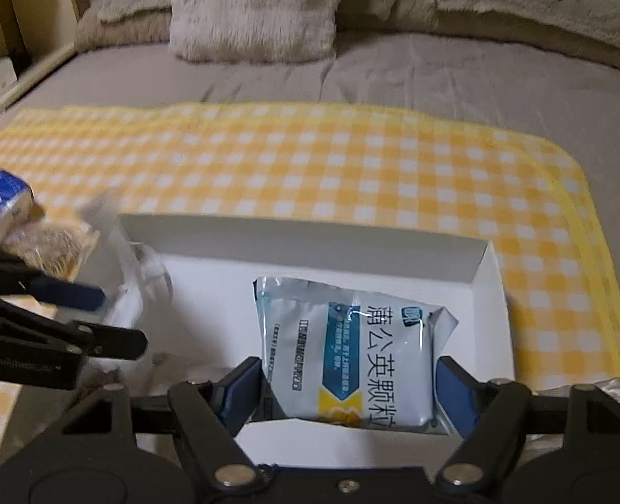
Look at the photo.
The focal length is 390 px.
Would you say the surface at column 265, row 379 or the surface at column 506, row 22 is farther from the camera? surface at column 506, row 22
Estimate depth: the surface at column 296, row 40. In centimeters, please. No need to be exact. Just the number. 56
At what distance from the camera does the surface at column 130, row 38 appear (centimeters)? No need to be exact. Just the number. 74
